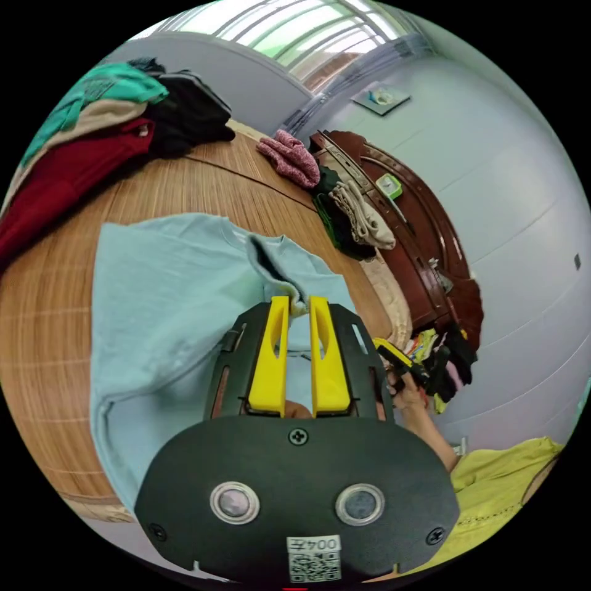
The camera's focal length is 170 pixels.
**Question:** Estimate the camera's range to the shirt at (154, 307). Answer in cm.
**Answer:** around 23.4 centimeters

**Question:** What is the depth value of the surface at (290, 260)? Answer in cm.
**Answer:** around 55.8 centimeters

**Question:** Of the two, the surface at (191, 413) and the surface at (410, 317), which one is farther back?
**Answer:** the surface at (410, 317)

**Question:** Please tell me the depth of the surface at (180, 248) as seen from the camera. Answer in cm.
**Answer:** around 31.4 centimeters

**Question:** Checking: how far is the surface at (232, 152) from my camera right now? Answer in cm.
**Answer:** around 67.2 centimeters

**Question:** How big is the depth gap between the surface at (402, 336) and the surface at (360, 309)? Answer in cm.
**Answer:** around 19.7 centimeters

